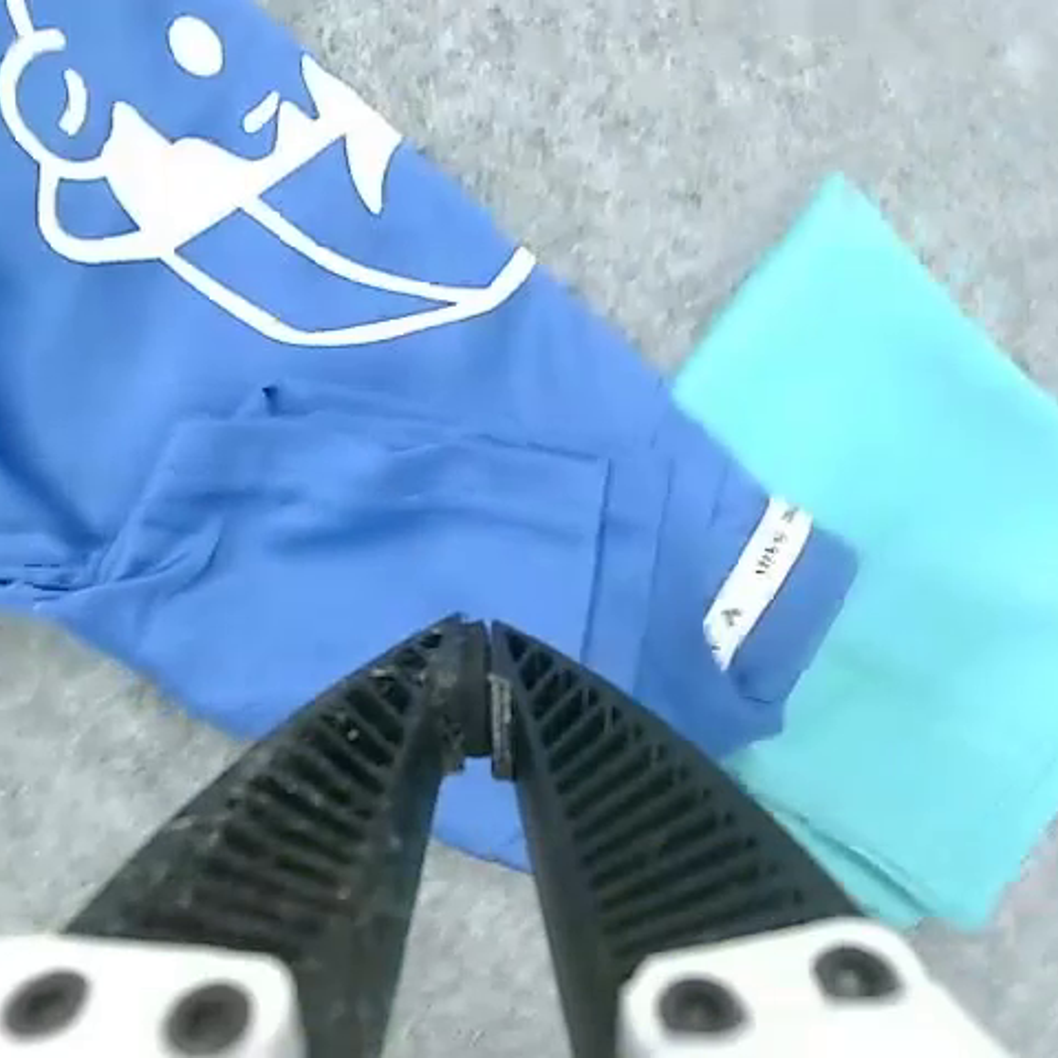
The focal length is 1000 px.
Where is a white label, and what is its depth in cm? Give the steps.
Location: (759, 580)
Endpoints: (714, 655), (796, 507)
Apparent size = √((796 - 714)² + (655 - 507)²) = 169 px
True size ≈ 4.0 cm
Depth = focal length · true size / apparent size = 1000 · 4.0 / 169 = 23.7 cm
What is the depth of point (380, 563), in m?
0.232
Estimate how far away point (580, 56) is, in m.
0.252
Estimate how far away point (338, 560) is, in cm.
23.0
